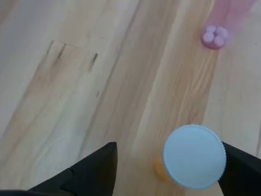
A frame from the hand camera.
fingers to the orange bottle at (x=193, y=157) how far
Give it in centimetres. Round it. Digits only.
3
